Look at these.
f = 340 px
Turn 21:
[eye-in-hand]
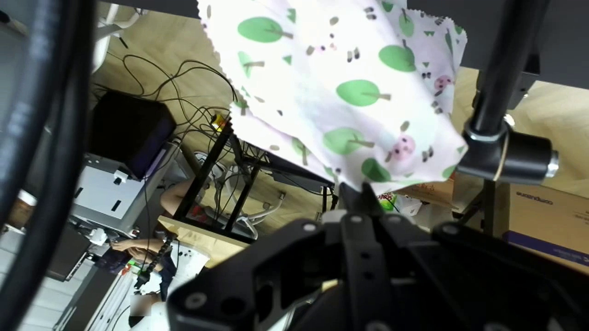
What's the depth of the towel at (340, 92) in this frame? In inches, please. 6 in
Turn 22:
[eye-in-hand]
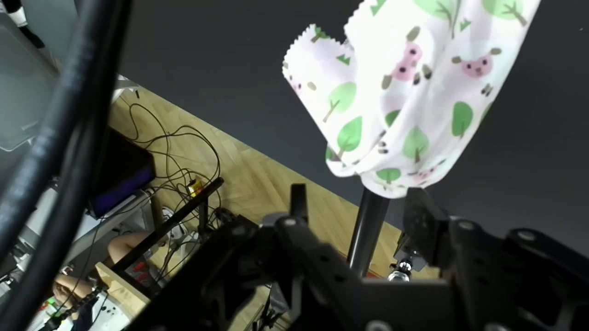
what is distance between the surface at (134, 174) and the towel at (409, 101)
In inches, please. 101 in
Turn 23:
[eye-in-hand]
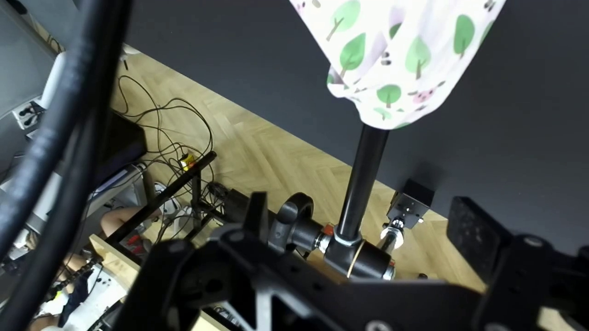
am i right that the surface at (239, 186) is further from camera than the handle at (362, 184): yep
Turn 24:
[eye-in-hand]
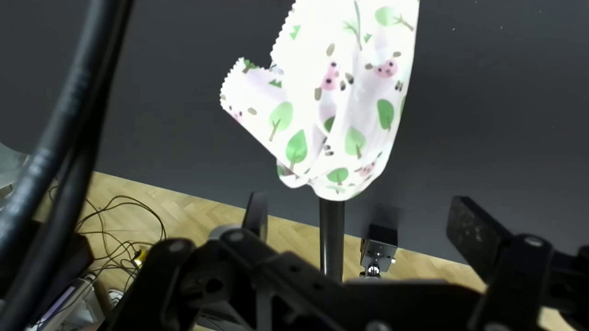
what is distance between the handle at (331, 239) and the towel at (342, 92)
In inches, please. 6 in
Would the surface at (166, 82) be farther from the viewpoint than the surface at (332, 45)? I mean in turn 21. yep
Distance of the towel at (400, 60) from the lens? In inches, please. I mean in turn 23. 6 in
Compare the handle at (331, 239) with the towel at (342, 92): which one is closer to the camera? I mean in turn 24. the towel
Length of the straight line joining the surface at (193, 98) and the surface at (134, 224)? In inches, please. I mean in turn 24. 72 in
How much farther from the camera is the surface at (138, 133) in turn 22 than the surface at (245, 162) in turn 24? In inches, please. 74 in
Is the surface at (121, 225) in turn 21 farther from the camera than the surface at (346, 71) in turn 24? yep
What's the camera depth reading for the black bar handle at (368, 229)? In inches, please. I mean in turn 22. 10 in
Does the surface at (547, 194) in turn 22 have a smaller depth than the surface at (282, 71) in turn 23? yep
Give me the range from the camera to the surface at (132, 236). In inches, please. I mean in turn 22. 100 in
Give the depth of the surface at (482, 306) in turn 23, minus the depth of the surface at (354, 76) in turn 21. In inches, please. -3 in
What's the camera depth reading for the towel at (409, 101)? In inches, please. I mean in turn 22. 6 in
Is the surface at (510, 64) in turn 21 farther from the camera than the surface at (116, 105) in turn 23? nope
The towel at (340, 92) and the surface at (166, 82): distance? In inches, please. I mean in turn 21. 88 in
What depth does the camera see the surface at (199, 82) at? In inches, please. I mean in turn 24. 19 in
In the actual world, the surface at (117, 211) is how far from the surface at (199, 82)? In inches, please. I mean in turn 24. 73 in
